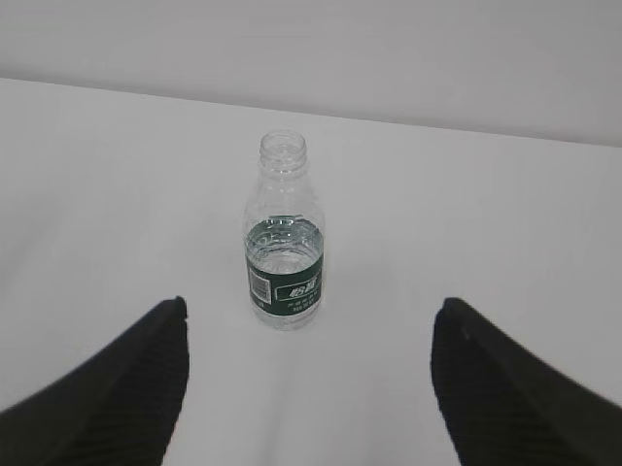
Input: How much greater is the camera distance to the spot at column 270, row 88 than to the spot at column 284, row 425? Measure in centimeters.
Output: approx. 29.2 cm
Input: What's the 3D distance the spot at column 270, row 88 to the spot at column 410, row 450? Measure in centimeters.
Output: approx. 46.5 cm
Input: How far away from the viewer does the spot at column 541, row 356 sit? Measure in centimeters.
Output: approx. 38.5 cm
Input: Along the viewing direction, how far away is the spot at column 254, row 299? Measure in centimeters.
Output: approx. 38.2 cm
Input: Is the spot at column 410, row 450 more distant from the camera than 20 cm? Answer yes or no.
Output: yes
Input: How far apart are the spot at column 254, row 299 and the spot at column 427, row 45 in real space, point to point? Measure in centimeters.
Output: approx. 36.4 cm
